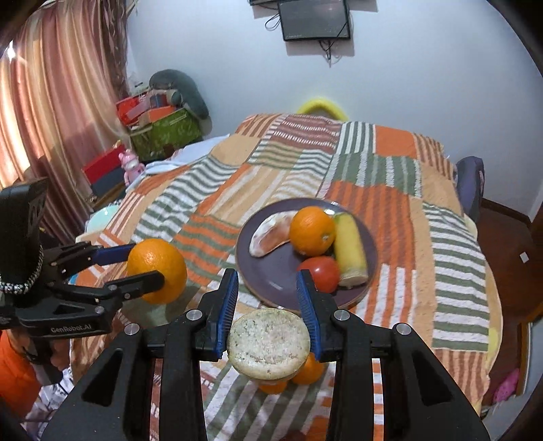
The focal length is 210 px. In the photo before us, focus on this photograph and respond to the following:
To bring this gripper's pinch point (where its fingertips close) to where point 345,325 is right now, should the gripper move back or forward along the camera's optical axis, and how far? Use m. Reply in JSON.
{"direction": "back", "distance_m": 0.063}

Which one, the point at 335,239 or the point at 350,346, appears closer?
the point at 350,346

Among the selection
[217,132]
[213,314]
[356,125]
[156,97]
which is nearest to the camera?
[213,314]

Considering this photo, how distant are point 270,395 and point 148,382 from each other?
166 mm

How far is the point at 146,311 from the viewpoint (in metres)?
0.230

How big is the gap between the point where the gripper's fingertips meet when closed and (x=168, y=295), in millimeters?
107

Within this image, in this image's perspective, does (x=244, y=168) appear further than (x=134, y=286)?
Yes

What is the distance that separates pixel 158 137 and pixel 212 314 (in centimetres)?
157.1

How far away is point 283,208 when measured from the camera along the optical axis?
333 millimetres

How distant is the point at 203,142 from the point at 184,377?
1057 mm

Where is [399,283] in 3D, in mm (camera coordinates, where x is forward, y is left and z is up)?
(227, -176, -76)

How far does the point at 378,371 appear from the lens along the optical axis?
15.7cm

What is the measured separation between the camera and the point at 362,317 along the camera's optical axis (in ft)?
0.688

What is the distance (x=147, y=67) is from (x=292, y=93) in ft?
4.675

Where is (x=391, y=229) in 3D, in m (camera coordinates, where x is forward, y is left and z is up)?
(0.293, -0.202, -0.007)

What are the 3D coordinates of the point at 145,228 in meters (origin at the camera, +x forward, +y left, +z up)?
(0.370, 0.240, -0.007)

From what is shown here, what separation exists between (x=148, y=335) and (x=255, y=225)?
25.4 cm

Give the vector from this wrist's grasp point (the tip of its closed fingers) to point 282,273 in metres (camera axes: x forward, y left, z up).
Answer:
(0.138, -0.021, -0.026)

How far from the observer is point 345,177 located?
400mm

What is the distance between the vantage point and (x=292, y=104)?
122.7 cm

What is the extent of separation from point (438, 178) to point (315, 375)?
0.483 meters

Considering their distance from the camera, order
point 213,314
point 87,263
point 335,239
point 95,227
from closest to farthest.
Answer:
point 213,314 → point 87,263 → point 335,239 → point 95,227

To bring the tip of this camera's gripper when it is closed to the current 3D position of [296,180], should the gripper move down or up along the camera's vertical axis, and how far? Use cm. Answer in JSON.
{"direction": "up", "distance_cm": 12.4}

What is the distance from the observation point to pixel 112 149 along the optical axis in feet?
2.838

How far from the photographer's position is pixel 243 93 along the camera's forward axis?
4.229 ft

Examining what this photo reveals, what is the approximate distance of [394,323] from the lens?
19.6cm

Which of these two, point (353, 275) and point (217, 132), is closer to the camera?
point (353, 275)
